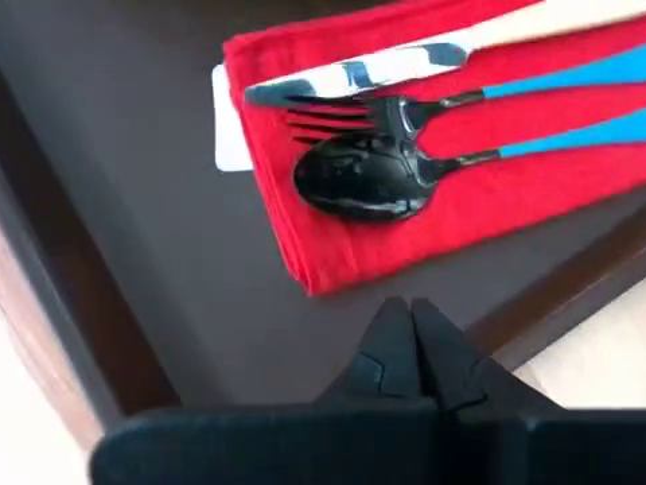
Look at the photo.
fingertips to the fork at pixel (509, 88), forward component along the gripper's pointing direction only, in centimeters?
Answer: Approx. 12.6cm.
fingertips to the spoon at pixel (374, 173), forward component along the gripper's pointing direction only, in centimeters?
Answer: Approx. 10.0cm.
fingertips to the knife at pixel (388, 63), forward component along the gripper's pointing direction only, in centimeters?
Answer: Approx. 12.7cm.
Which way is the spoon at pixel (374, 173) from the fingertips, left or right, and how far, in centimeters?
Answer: Looks like 1.2cm left.
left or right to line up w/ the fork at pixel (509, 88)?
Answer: I'd say right.
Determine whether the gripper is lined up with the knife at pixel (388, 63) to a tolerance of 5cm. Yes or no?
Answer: no
